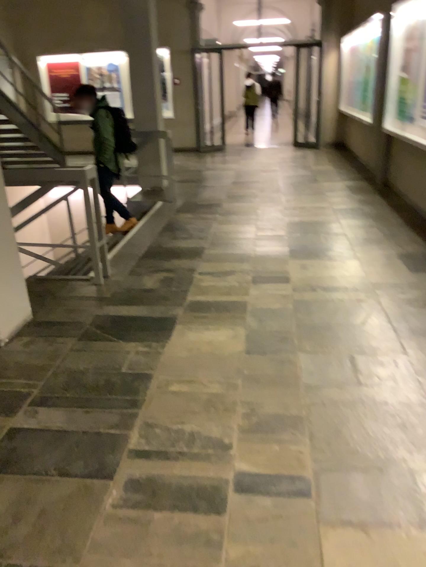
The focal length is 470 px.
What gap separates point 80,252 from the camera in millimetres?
4082

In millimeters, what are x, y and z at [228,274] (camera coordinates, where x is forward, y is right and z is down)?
(3781, 133, -21)

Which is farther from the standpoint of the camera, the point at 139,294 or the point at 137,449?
the point at 139,294

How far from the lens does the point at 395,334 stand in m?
2.83

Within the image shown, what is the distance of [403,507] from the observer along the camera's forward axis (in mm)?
1657

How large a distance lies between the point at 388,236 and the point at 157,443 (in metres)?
3.29

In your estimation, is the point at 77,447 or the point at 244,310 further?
the point at 244,310

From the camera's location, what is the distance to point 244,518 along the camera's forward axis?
164cm

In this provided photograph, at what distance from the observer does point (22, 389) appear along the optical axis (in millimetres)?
2400

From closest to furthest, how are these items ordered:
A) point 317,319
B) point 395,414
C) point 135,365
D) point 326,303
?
1. point 395,414
2. point 135,365
3. point 317,319
4. point 326,303

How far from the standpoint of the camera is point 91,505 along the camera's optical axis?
172 centimetres

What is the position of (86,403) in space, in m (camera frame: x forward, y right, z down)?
(2.28, -0.61, 0.61)

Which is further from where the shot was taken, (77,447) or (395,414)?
(395,414)

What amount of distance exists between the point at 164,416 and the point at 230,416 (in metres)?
0.31

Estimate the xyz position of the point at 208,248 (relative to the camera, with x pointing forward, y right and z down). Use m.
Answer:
(4.43, -0.03, -0.28)

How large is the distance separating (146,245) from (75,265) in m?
0.85

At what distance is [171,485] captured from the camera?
5.85ft

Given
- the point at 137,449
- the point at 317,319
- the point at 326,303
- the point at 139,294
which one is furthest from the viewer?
the point at 139,294

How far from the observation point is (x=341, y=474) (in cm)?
181

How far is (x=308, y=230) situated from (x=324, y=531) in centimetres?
347

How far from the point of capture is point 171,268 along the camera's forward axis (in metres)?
3.96

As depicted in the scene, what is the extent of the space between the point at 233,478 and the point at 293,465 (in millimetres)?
246

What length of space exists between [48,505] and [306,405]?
117cm
